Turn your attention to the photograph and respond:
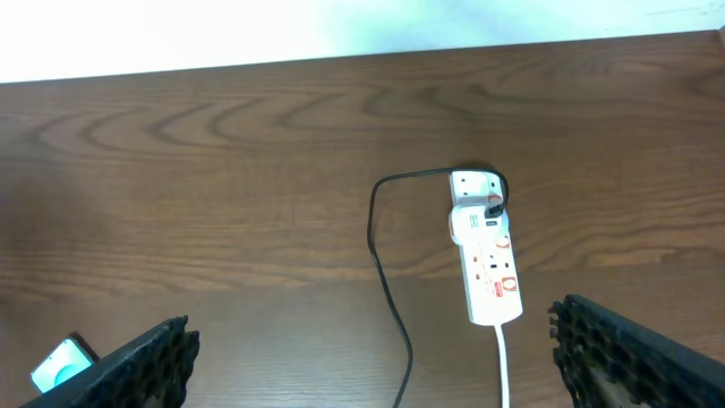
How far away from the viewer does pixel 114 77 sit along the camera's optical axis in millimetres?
600

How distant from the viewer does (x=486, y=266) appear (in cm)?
47.3

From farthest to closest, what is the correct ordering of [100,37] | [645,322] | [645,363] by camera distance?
[100,37]
[645,322]
[645,363]

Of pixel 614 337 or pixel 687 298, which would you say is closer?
pixel 614 337

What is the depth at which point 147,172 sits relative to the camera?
55.6cm

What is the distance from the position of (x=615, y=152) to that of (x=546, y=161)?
104 mm

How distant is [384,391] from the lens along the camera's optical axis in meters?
0.466

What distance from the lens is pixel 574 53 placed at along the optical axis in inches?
22.74

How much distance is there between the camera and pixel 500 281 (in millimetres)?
468

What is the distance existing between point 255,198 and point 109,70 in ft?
1.085

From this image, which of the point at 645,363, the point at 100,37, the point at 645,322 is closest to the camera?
the point at 645,363

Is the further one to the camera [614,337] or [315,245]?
[315,245]

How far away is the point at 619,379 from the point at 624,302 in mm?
515

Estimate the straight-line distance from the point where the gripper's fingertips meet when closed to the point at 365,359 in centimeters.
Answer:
41.8

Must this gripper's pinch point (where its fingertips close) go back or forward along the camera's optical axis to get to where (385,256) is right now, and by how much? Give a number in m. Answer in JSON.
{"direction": "forward", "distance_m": 0.413}

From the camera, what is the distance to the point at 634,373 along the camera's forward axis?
0.219 ft

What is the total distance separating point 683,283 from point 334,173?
496 mm

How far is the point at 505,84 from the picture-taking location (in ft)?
1.865

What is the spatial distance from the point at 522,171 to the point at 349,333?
33.6cm

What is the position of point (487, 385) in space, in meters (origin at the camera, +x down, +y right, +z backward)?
(0.232, 0.162, -0.462)

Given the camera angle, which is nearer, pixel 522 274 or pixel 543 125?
pixel 522 274

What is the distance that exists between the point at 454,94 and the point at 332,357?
1.381 feet

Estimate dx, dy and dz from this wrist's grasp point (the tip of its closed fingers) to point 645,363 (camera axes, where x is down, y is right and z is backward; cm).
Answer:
(-0.7, 5.0, 3.1)

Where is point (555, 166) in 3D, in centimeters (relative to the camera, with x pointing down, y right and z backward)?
(-5.3, 28.7, -53.4)

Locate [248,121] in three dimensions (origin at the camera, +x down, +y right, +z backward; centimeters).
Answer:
(-12.5, -17.2, -56.9)

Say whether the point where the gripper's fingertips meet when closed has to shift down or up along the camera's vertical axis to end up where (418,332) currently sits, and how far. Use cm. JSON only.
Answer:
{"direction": "down", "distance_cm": 13.6}

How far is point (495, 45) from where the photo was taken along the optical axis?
0.586 m
